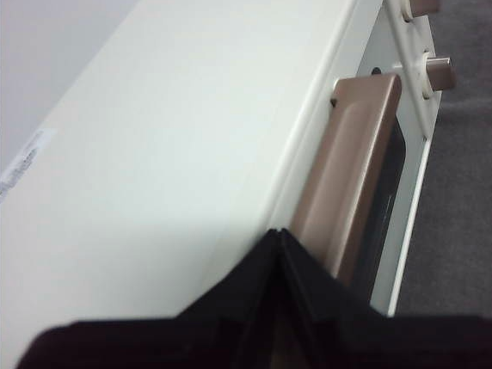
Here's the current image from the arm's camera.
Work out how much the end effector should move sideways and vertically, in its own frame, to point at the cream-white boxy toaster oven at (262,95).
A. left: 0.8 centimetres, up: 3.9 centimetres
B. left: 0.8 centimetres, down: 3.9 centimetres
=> A.
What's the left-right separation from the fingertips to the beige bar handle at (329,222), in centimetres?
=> right: 1.7 centimetres
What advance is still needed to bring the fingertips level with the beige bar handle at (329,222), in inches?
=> 0.6 inches
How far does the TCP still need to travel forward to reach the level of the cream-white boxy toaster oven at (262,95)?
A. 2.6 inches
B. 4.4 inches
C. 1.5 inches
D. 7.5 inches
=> A.
